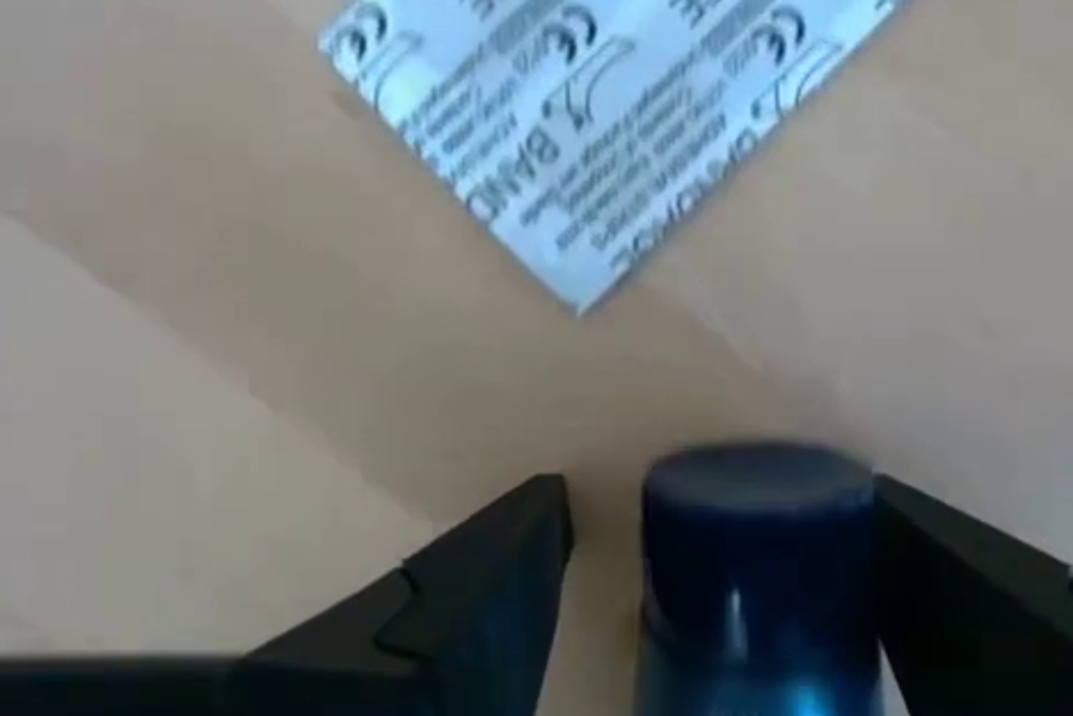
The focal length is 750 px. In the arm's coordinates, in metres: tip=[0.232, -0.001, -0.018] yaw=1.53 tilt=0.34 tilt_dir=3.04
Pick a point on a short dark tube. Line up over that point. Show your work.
Short dark tube: pixel (756, 602)
Spot straight below the gripper: (719, 507)
Gap right in the picture ≈ 0.001 m
Gap up in the picture ≈ -0.007 m
Picture right, in the arm's axes = (cos(yaw), sin(yaw)) = (cos(1.53), sin(1.53)) = (0.041, 0.999)
Picture up, in the arm's axes = (-sin(yaw), cos(yaw)) = (-0.999, 0.041)
Move = gap right · picture right + gap up · picture up = 0.001 · (0.041, 0.999) + (-0.007) · (-0.999, 0.041) = (0.007, 0.001) m
New position = tip + move = (0.232, -0.001) + (0.007, 0.001) = (0.239, 0.000) m
Length of the move = √(0.007² + 0.001²) = 0.007 m
Lined up before the move (within 0.02 m)? 0.007 < 0.02, so yes
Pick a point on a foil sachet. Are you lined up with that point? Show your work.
Foil sachet: pixel (595, 122)
Spot straight below the gripper: (719, 507)
Gap right in the picture ≈ -0.018 m
Gap up in the picture ≈ 0.056 m
Picture right, in the arm's axes = (cos(yaw), sin(yaw)) = (cos(1.53), sin(1.53)) = (0.041, 0.999)
Picture up, in the arm's axes = (-sin(yaw), cos(yaw)) = (-0.999, 0.041)
Move = gap right · picture right + gap up · picture up = -0.018 · (0.041, 0.999) + 0.056 · (-0.999, 0.041) = (-0.057, -0.016) m
New position = tip + move = (0.232, -0.001) + (-0.057, -0.016) = (0.175, -0.017) m
Length of the move = √((-0.057)² + (-0.016)²) = 0.059 m
Lined up (within 0.02 m)? 0.059 ≥ 0.02, so no
